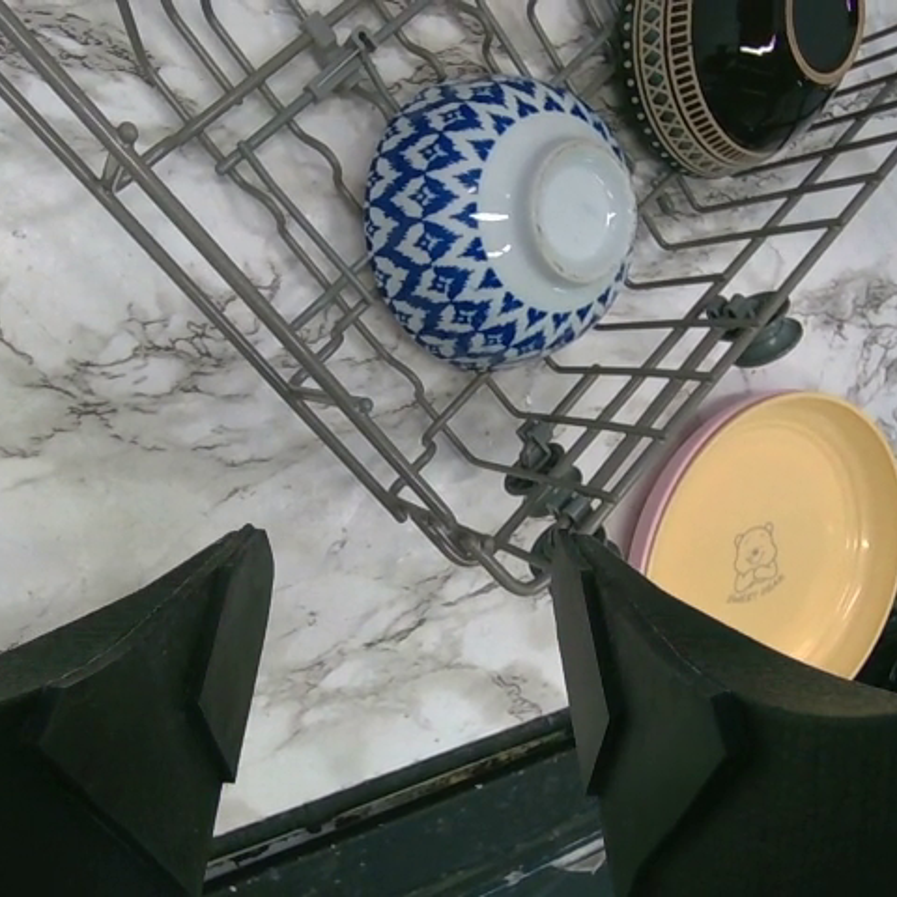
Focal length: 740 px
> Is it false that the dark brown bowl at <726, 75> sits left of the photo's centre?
yes
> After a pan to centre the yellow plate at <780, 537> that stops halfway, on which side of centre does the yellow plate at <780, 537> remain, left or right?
right
